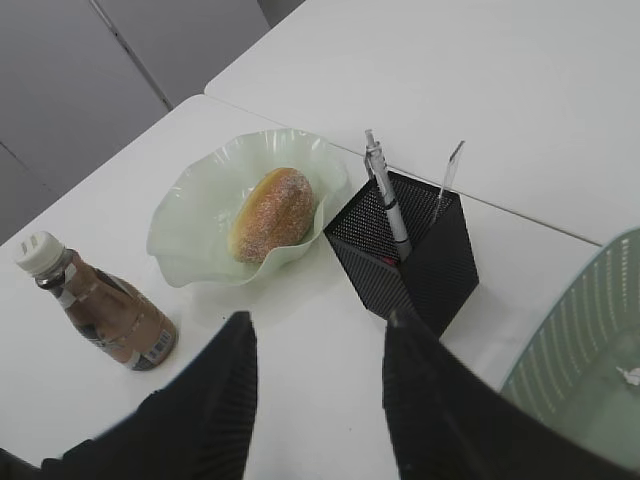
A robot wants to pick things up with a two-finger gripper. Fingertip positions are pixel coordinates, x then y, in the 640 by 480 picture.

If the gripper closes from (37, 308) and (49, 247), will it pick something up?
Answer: Yes

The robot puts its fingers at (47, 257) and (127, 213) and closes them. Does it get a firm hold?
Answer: No

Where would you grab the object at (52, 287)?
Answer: [[14, 295], [99, 251]]

